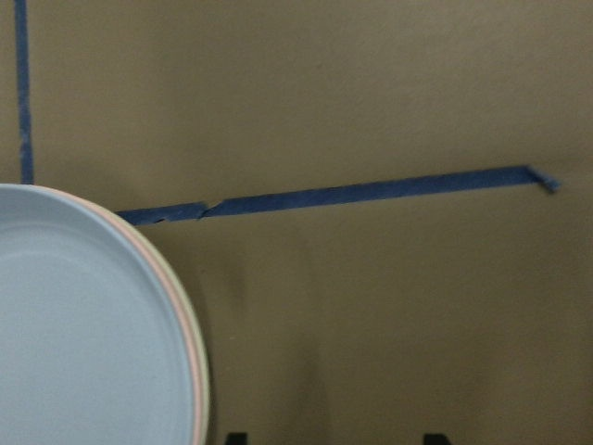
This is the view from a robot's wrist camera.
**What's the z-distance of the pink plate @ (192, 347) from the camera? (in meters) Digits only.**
0.222

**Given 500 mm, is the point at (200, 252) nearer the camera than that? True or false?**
True

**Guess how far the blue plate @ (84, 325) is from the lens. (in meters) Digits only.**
0.261

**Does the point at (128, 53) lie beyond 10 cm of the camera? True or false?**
True

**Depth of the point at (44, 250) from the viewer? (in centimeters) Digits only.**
27.0

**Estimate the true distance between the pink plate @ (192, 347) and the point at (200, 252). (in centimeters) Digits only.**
5.9

